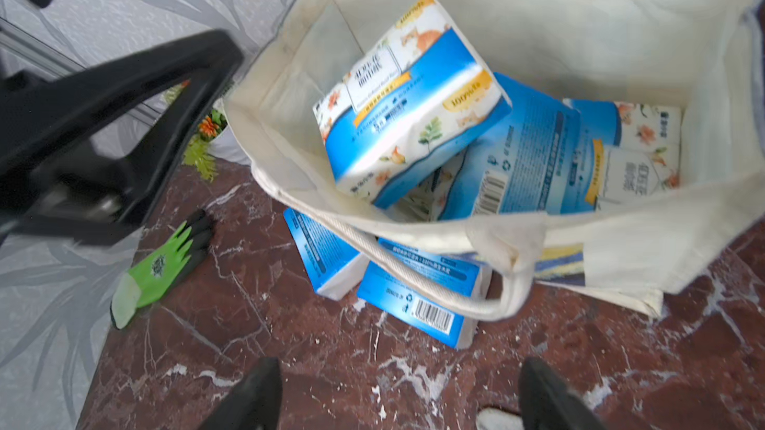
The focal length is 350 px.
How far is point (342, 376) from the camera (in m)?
0.463
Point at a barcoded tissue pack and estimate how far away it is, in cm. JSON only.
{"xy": [466, 278], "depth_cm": 37.7}
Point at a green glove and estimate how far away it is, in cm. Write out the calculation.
Location: (148, 280)
Opposite edges: (110, 313), (212, 225)
Apparent size = √((212 - 110)² + (313 - 225)²) = 135 px
True size ≈ 24.8 cm
Depth = focal length × true size / apparent size = 350 × 24.8 / 135 = 64.3 cm
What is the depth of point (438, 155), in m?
0.278
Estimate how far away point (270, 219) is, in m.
0.621
